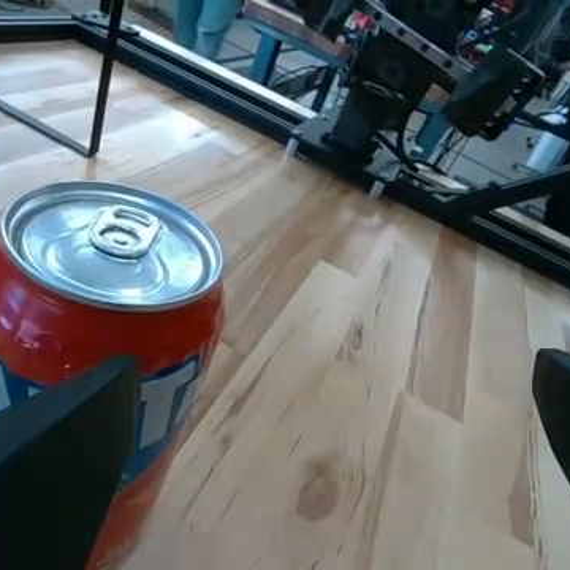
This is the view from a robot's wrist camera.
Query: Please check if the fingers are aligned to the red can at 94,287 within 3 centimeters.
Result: no
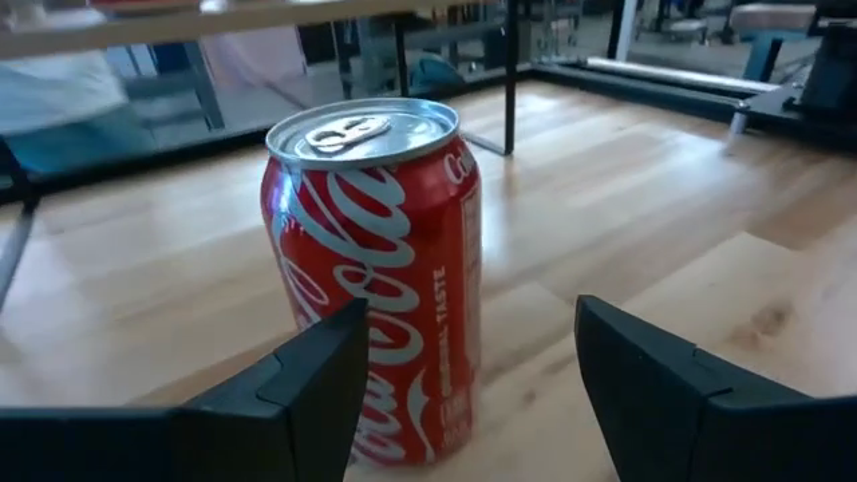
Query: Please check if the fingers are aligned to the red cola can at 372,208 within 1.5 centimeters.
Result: no
